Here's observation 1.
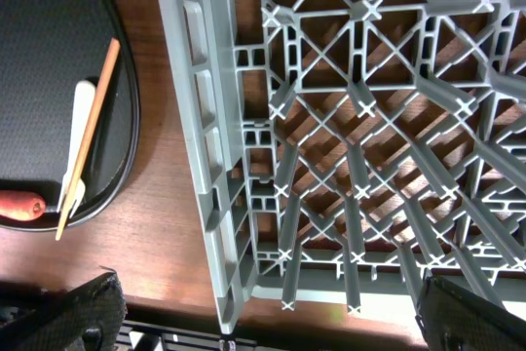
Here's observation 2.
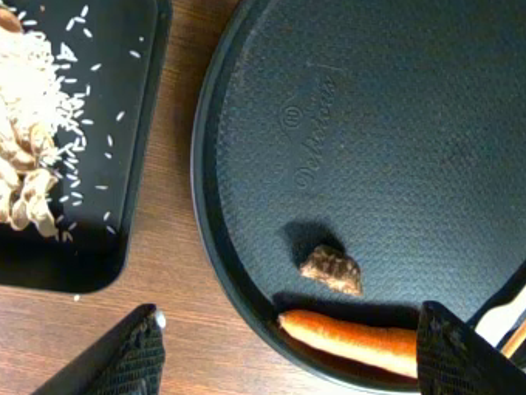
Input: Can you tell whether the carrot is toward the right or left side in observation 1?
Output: left
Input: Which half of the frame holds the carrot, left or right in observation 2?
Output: right
